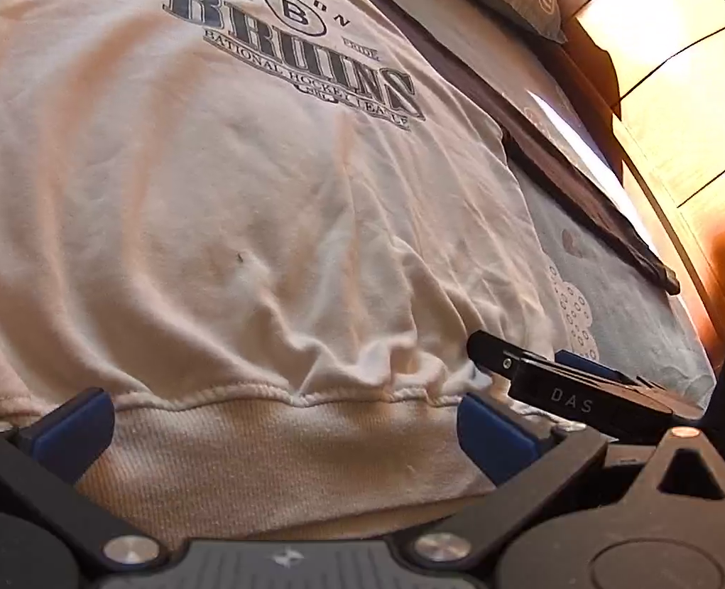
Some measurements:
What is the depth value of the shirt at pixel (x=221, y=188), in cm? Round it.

23 cm

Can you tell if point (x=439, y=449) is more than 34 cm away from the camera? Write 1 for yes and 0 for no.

0

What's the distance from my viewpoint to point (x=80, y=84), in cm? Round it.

20 cm

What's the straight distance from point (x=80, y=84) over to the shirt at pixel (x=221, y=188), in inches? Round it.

3 in

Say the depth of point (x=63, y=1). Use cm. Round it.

23 cm

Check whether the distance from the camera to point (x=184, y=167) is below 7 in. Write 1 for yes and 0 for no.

0

